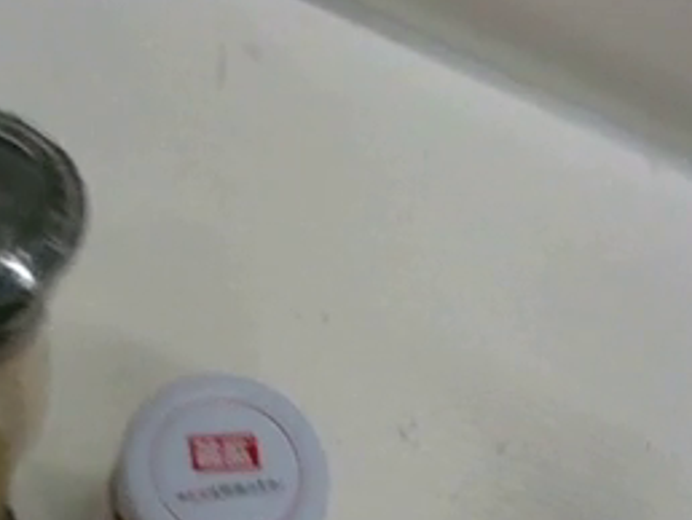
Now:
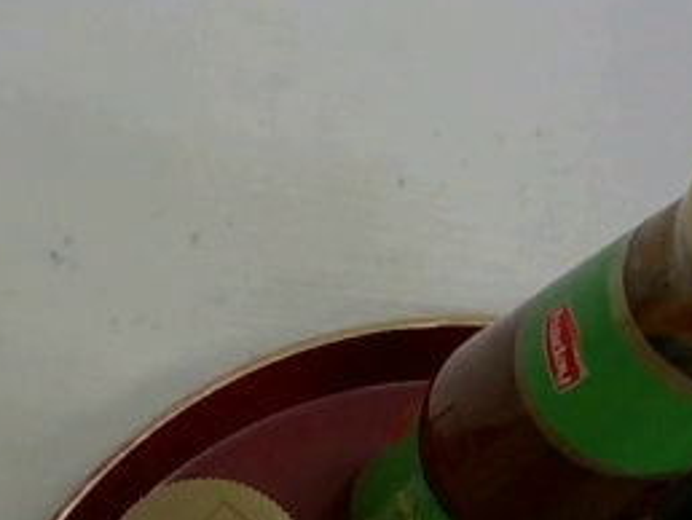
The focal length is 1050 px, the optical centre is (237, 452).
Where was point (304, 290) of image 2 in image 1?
[571, 509]
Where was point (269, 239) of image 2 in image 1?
[551, 465]
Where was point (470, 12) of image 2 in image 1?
out of view
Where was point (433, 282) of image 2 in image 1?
out of view
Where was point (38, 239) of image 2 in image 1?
[392, 418]
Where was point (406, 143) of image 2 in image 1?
[654, 421]
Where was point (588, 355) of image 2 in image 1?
out of view
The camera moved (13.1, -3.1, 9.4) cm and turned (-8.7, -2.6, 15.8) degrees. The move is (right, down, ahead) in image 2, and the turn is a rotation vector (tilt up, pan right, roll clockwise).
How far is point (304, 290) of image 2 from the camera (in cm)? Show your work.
In image 1: (571, 509)
Lens distortion: small
With the camera's turn undone = (571, 509) rotated by (8.7, 2.6, -15.8) degrees = (608, 248)
Shift in x = 608 - 304 = 304 px
Pixels from centre = 608 - 237 = 371 px
Depth = (focal length * move right - pixels from centre * move ahead) / shift = (1050 * 13.1 - 371 * 9.4) / 304 = (13755 - 3487.4) / 304 = 10267.6 / 304 = 33.8 cm
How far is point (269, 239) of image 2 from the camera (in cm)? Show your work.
In image 1: (551, 465)
Lens distortion: small
With the camera's turn undone = (551, 465) rotated by (8.7, 2.6, -15.8) degrees = (578, 210)
Shift in x = 578 - 269 = 309 px
Pixels from centre = 578 - 237 = 341 px
Depth = (focal length * move right - pixels from centre * move ahead) / shift = (1050 * 13.1 - 341 * 9.4) / 309 = (13755 - 3205.4) / 309 = 10549.6 / 309 = 34.1 cm
